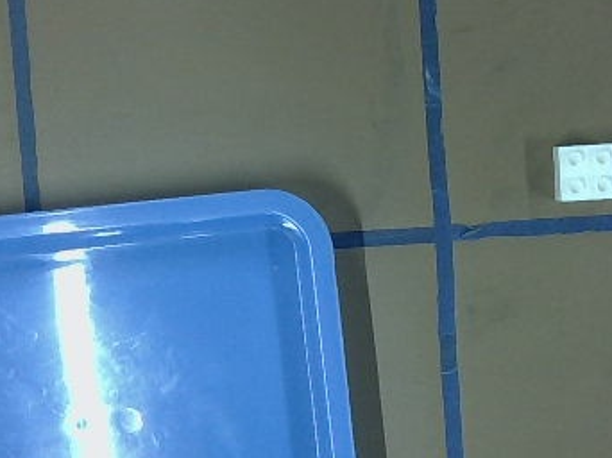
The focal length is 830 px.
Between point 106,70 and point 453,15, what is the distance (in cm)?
20.8

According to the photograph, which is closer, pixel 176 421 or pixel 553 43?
pixel 553 43

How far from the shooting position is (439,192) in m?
0.491

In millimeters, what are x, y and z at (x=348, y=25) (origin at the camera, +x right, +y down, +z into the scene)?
(25, -120, 489)

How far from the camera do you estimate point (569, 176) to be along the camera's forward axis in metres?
0.462

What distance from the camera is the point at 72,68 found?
51.2 cm

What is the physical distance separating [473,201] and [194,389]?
20.5 cm

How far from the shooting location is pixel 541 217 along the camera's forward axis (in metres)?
0.485

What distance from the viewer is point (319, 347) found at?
0.483m

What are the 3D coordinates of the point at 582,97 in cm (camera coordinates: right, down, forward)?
(16.2, -7.8, 47.6)

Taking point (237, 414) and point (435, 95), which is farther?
point (237, 414)

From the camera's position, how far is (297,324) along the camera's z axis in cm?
50.9

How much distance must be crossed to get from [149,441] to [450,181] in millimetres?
243

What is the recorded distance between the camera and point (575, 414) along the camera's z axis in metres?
0.493

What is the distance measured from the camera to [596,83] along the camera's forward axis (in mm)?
474

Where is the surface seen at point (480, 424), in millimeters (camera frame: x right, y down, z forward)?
(106, 120, 501)

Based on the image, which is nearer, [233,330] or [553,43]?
[553,43]

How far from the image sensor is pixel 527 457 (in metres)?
0.499

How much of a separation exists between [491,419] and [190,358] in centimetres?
18.7

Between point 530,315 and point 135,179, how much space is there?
0.252 metres

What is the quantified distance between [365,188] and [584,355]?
0.166m
